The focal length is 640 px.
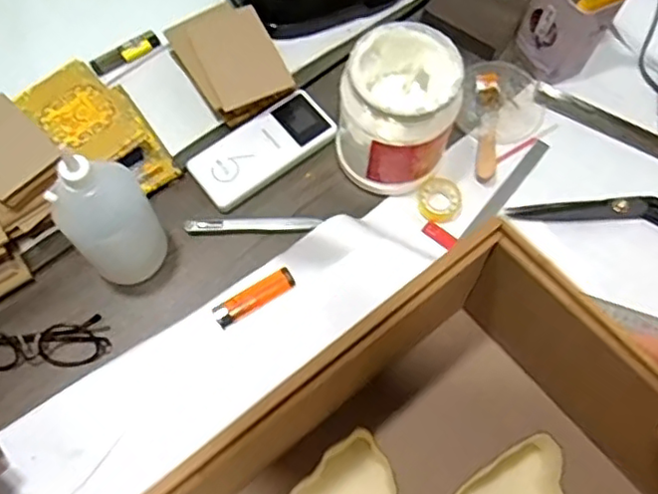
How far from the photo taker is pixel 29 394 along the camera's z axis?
1.894 feet

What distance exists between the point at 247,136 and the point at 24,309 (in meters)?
0.277

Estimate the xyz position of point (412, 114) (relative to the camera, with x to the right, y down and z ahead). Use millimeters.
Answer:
(70, -112, 541)

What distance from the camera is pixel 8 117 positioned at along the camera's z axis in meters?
0.598

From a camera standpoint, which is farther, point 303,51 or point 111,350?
point 303,51

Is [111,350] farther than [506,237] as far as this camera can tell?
Yes

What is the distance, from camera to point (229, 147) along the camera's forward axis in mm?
659

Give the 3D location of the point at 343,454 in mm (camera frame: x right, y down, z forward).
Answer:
(12, 165, 511)

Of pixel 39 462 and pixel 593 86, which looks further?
pixel 593 86

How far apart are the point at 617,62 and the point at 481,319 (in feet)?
1.246

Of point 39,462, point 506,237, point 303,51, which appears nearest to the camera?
point 506,237

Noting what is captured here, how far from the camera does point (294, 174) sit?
668mm

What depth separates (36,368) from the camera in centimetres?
58.6

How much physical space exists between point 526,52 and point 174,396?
0.512m

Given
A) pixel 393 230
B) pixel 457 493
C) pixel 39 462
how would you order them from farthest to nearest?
pixel 393 230
pixel 39 462
pixel 457 493

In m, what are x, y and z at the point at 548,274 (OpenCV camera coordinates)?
(0.136, 0.017, 0.404)

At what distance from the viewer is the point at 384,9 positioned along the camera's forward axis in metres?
0.723

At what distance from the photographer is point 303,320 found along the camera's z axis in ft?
2.020

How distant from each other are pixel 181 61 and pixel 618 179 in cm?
47.5

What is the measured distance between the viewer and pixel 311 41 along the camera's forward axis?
2.358 feet

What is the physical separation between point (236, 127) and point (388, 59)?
0.177m

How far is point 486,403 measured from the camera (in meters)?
0.518

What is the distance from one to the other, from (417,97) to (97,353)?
39.1cm
